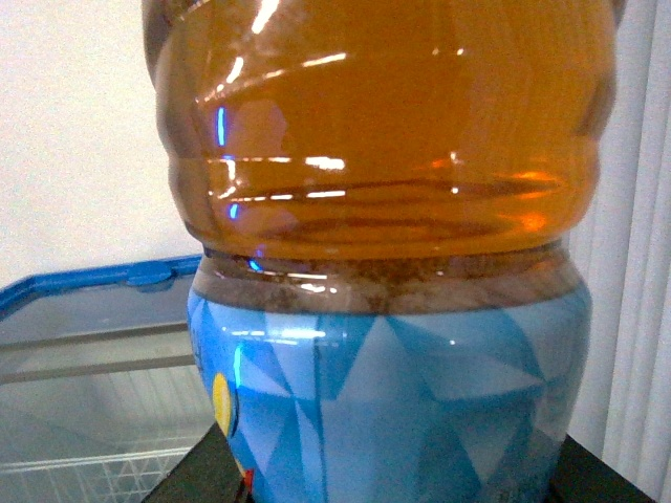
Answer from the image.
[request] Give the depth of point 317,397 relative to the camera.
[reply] About 2.4 inches
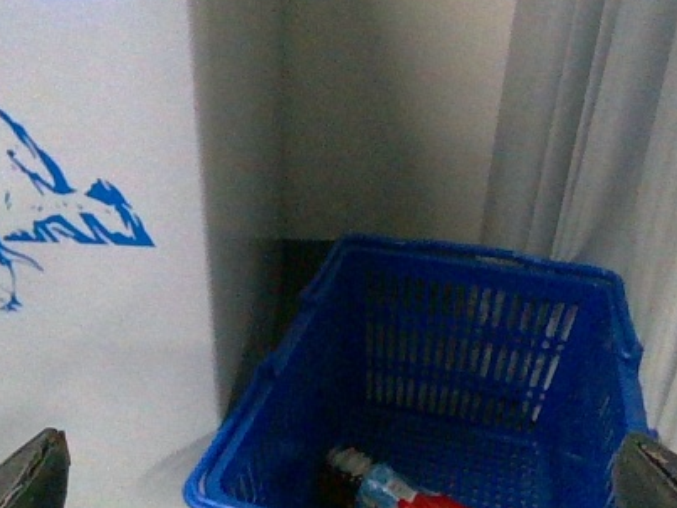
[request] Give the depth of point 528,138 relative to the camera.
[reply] About 34.6 inches
